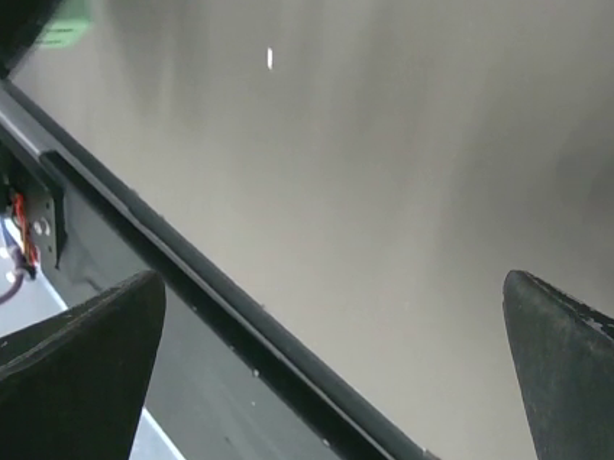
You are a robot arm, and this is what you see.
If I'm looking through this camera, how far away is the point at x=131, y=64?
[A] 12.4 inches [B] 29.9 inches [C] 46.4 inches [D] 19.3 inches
A
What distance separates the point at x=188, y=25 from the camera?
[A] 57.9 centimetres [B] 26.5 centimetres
B
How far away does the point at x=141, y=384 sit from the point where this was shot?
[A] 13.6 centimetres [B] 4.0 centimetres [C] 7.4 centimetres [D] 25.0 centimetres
A
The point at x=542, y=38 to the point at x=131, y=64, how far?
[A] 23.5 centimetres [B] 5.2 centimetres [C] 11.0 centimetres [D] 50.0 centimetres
A
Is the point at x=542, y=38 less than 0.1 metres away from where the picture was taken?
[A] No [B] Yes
A
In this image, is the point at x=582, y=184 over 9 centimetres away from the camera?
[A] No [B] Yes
B
